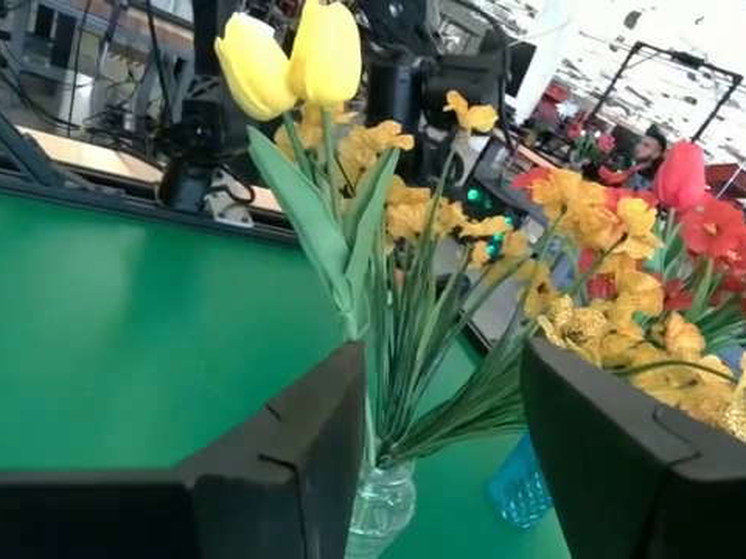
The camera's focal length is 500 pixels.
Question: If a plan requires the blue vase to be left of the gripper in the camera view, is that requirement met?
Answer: no

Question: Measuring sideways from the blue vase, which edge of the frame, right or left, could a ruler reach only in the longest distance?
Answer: left

